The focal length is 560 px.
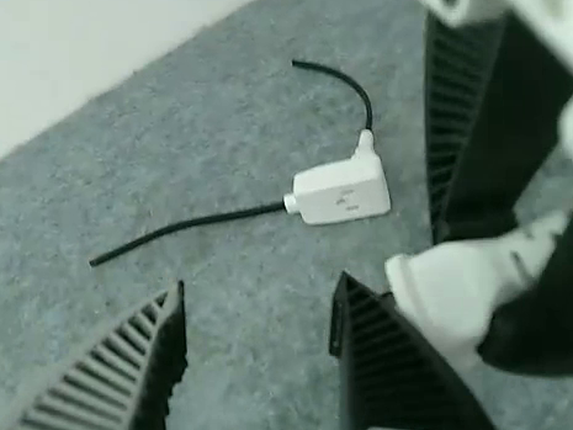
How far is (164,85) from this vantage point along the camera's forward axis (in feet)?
1.55

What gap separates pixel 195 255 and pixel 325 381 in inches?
4.52

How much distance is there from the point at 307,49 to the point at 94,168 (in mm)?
194

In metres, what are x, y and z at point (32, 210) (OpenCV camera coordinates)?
(-0.192, -0.004, 0.408)

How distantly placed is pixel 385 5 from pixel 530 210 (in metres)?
0.24

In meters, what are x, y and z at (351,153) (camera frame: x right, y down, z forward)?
(0.041, -0.039, 0.356)

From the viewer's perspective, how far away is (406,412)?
0.09 meters

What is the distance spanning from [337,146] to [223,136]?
0.09m

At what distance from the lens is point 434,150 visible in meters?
0.12

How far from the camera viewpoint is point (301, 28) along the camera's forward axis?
47.1 centimetres

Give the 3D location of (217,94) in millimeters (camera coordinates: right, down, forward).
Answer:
(-56, -97, 443)

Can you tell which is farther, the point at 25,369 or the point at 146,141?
the point at 146,141

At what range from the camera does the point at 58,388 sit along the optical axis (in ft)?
0.29

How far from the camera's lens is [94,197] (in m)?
0.40

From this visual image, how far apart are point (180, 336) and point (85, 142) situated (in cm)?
37.1

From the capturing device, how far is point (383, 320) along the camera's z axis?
0.11 meters

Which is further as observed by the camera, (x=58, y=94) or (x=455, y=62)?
(x=58, y=94)

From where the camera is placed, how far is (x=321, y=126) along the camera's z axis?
1.253ft

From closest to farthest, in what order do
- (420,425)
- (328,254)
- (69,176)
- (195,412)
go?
(420,425) < (195,412) < (328,254) < (69,176)

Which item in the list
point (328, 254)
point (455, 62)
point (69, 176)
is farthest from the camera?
point (69, 176)

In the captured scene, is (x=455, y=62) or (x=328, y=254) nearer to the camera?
(x=455, y=62)

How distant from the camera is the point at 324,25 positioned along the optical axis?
1.524 feet

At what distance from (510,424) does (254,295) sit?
0.14 metres
